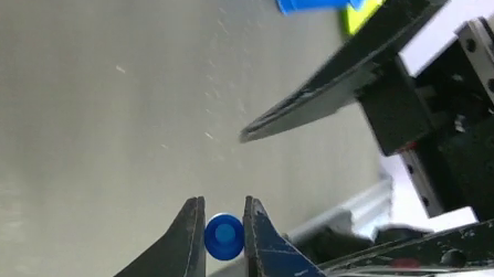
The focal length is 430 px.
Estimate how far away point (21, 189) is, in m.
0.258
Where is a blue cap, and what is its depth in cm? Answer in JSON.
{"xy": [223, 230], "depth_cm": 13.0}
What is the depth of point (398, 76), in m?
0.220
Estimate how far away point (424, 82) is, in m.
0.219
